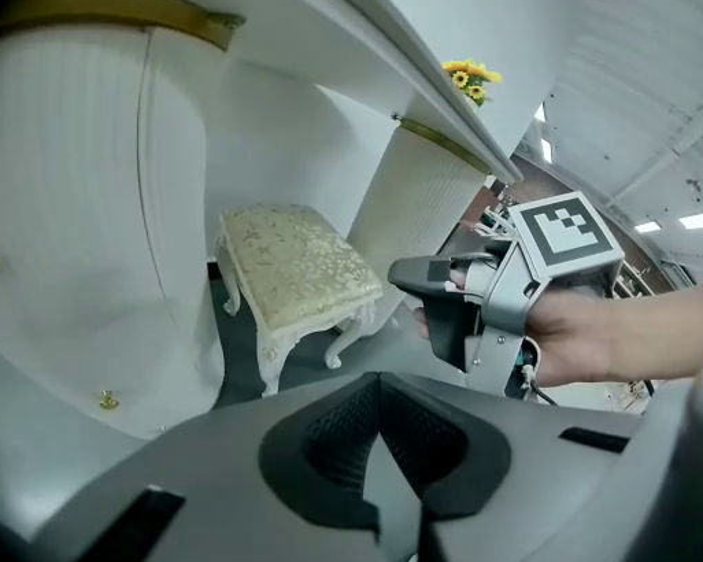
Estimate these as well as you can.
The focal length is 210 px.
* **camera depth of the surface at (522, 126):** 39.1in
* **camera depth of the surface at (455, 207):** 17.5in
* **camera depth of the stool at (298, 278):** 14.6in
